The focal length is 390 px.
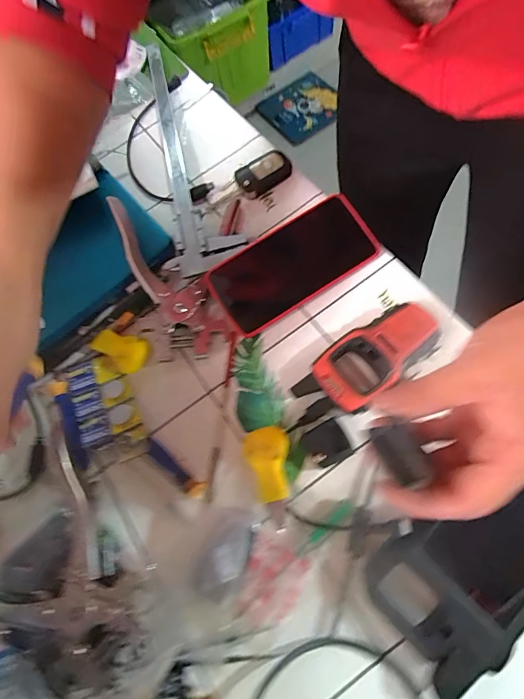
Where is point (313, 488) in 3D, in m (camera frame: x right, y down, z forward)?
(0.042, 0.115, 0.322)

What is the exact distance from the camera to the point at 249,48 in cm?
123.8

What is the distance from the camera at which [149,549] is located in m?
0.316

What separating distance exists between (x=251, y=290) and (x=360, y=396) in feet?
1.154

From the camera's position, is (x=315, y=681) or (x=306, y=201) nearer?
(x=315, y=681)

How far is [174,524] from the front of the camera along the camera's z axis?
1.060ft

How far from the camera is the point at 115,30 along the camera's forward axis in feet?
0.835

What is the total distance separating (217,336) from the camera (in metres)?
0.378

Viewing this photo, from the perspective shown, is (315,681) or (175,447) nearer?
(315,681)

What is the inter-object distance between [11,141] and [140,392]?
0.216 m

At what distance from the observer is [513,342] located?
178mm

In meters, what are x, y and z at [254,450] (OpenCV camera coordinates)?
(-0.007, 0.083, 0.318)

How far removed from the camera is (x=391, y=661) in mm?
272

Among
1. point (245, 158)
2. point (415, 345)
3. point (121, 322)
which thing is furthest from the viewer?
point (245, 158)

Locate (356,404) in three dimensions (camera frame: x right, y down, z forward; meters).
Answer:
(0.078, 0.046, 0.321)

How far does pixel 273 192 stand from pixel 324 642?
16.51 inches

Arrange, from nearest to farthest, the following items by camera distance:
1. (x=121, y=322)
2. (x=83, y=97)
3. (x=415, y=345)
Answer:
(x=83, y=97) → (x=415, y=345) → (x=121, y=322)

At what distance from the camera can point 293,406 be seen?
348 mm

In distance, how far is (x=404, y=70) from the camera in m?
0.300

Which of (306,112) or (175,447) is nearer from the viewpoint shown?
(175,447)

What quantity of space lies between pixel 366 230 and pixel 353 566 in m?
0.296

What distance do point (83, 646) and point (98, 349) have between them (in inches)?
9.34

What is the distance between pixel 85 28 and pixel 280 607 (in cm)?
41.5
